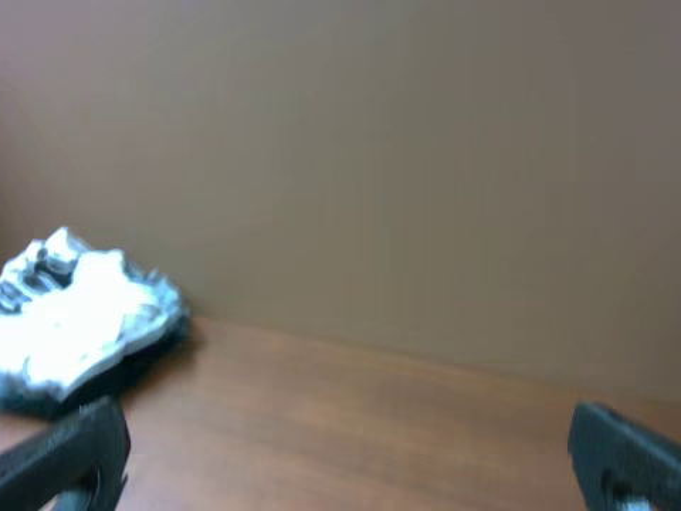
Pixel [623, 267]: less than 1000 mm from camera?
Answer: Yes.
From this vantage point, how far off is pixel [275, 260]? Answer in a sentence.
Answer: I'd say 699 mm.
From this vantage point, how far off is pixel [7, 223]? Tell me briefly.
Answer: Close to 912 mm.
